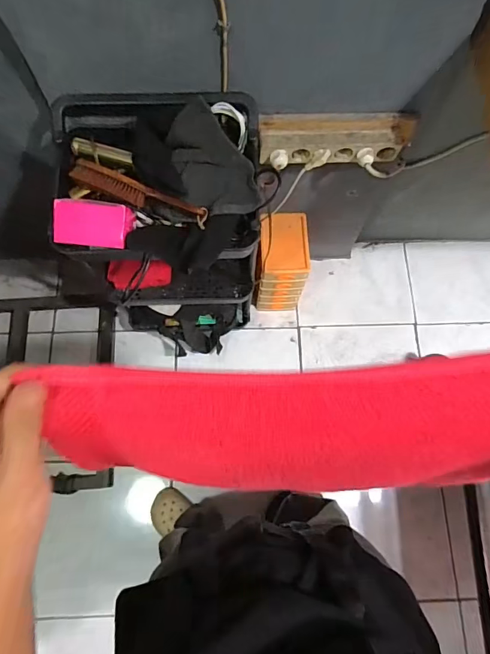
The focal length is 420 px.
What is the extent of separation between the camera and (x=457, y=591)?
1.137 meters

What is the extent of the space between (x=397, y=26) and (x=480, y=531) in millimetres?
1084

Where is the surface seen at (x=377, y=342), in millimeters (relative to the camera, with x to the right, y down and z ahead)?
(426, 49, 1340)

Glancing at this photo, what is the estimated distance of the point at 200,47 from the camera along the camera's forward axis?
0.671m

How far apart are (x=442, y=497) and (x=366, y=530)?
0.237 metres

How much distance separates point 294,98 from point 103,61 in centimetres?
35.2

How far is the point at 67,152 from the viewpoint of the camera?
2.520ft

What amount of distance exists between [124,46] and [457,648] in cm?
157.3

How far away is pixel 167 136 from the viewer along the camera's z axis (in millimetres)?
735

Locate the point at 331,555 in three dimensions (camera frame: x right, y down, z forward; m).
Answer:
(0.081, 0.213, 0.386)

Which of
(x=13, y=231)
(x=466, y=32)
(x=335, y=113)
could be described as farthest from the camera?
(x=13, y=231)

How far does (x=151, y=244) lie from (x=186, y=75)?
290 mm

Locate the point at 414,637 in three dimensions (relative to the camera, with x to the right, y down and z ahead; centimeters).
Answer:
(14.6, 26.7, 35.7)

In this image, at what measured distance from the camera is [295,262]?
43.65 inches

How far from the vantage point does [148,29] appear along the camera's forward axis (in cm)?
62.7

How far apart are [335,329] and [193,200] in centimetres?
77.9

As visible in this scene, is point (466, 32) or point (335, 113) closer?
point (466, 32)

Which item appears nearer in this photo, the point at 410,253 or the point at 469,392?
the point at 469,392

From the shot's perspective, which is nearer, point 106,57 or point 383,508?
point 106,57

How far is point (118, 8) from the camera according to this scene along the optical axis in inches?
24.02

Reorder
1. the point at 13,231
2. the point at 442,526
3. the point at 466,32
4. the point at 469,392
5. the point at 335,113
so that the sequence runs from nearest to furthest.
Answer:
the point at 469,392
the point at 466,32
the point at 335,113
the point at 442,526
the point at 13,231

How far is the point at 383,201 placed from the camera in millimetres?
1227

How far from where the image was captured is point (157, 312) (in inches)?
46.80
